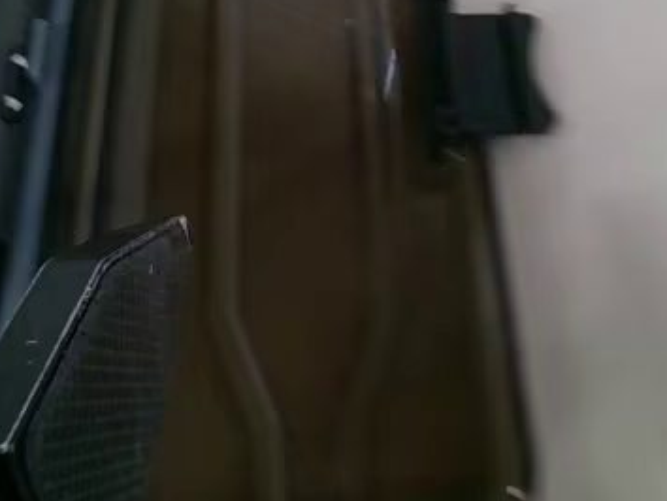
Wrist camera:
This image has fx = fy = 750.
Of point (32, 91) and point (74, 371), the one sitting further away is point (32, 91).
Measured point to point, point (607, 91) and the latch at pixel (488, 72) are 2.8 centimetres apart.
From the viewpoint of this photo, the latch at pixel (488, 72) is 16.9 centimetres away.
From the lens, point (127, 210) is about 15.5 centimetres away.
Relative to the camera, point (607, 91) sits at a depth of 17.0 centimetres.
